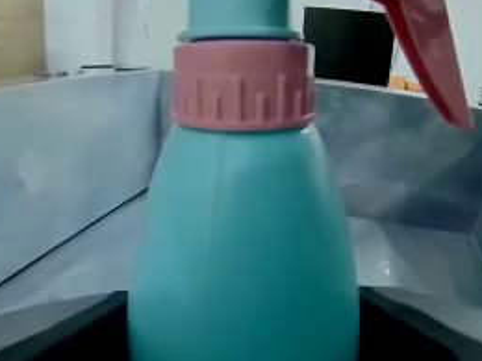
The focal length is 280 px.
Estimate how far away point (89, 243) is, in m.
0.227
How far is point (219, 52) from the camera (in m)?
0.067
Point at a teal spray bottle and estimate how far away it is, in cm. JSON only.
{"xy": [241, 311], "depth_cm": 6.7}
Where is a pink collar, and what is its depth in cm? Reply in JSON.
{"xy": [241, 86], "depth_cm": 6.7}
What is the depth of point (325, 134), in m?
0.263
